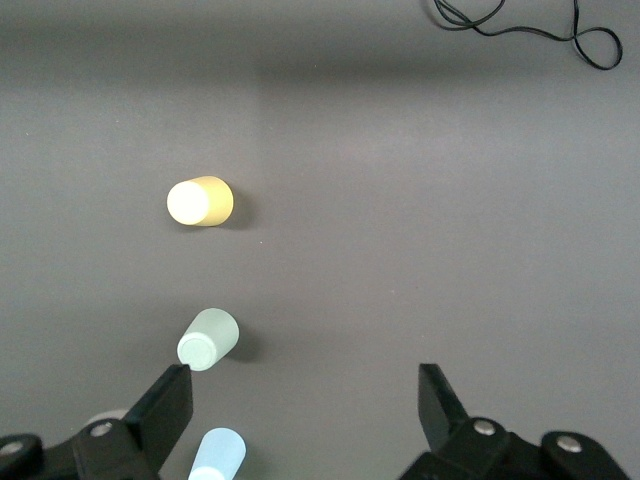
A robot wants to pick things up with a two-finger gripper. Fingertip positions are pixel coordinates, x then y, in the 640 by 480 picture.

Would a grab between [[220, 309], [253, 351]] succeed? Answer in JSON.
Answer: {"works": false, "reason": "misses"}

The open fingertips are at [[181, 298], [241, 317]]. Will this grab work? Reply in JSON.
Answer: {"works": false, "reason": "misses"}

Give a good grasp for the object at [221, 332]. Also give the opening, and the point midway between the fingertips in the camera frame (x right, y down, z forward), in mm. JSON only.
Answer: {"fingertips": [[183, 323], [228, 359]], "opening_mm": 83, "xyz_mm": [-169, 145, 560]}

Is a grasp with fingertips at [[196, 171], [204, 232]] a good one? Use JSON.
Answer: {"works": true}

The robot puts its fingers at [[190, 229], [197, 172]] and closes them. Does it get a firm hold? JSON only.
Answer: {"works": true}

